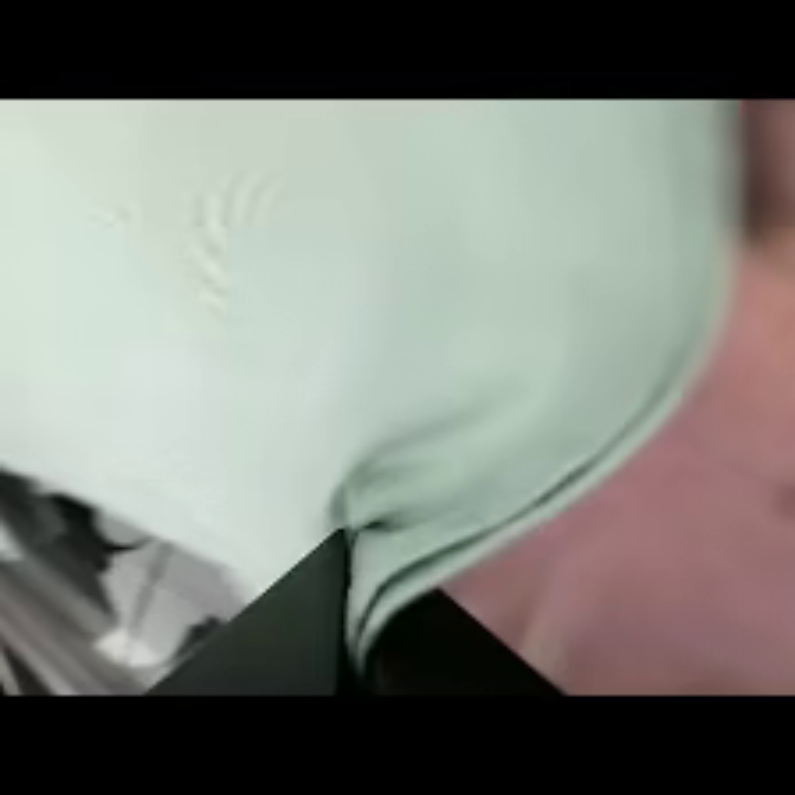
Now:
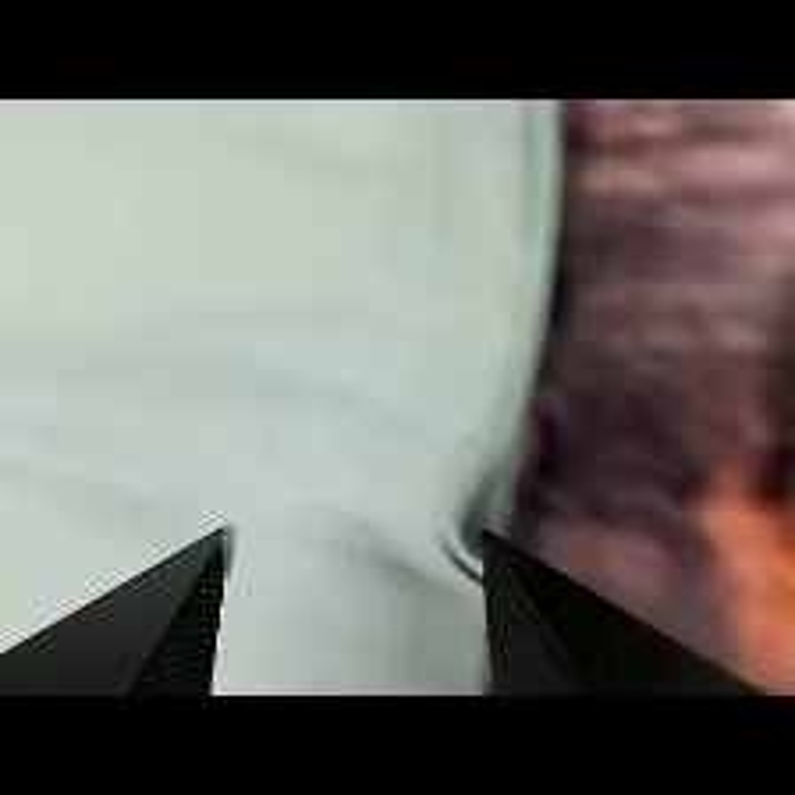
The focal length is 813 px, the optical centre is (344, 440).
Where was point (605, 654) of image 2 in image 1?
on the gripper
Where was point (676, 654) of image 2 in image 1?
on the gripper
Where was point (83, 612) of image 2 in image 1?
on the gripper
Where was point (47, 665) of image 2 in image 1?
on the gripper
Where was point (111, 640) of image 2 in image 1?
on the gripper
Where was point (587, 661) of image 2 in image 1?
on the gripper
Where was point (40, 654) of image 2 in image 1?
on the gripper
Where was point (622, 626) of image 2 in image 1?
on the gripper
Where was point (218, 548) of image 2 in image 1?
on the gripper
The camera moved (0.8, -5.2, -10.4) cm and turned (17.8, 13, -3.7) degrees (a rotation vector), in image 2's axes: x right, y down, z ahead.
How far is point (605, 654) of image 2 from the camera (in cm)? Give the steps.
Match in image 1: it moves with the camera, so can't triangulate
Depth by eye ≈ 13.2 cm
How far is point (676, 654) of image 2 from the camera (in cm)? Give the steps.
Match in image 1: it moves with the camera, so can't triangulate
Depth by eye ≈ 13.2 cm
